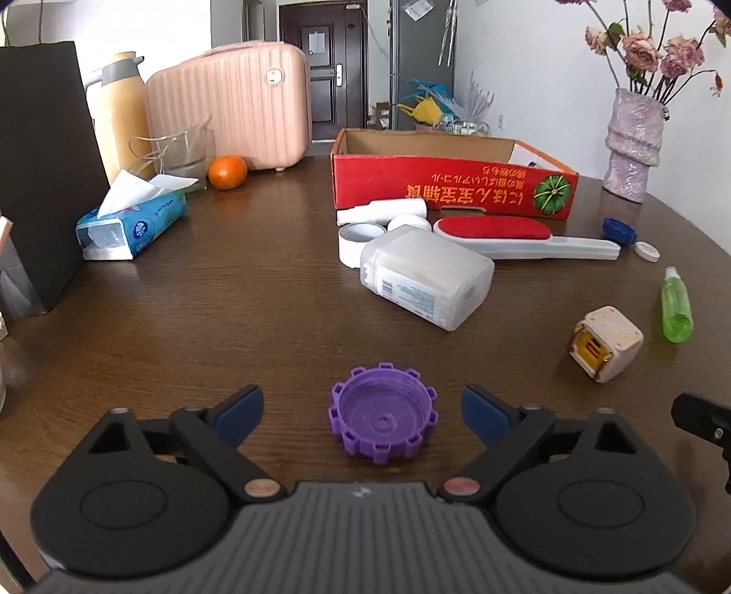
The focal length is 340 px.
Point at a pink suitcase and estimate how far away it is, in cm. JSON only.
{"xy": [238, 105], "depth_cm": 47.4}
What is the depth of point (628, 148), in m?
0.48
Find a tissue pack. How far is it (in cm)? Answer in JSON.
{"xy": [132, 223], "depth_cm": 31.5}
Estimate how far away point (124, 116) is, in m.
0.46
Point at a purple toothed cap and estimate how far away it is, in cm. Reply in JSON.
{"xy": [383, 422], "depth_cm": 17.1}
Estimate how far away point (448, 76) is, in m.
2.47
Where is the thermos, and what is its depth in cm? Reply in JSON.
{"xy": [119, 114], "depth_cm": 45.4}
